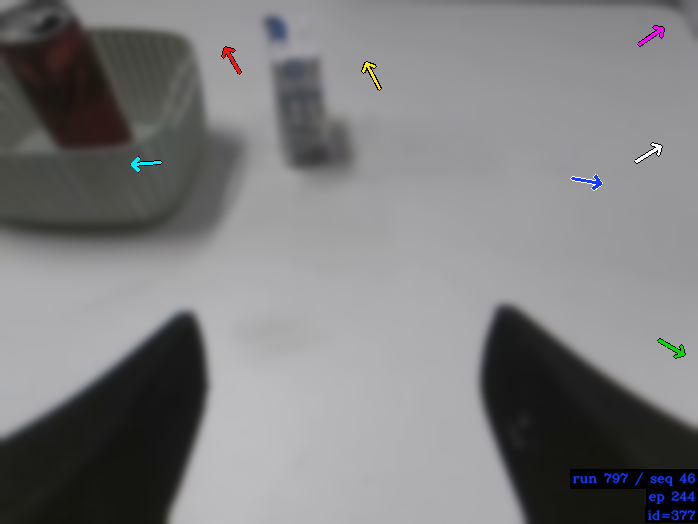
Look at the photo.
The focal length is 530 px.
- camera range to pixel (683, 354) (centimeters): 34.2
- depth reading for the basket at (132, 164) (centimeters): 37.0
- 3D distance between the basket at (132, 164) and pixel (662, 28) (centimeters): 54.7
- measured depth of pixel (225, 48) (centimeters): 59.5
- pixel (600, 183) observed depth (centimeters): 43.8
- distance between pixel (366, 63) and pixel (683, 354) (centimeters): 39.2
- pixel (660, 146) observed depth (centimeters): 46.1
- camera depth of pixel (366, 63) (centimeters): 56.4
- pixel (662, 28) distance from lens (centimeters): 57.0
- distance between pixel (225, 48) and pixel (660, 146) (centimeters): 44.5
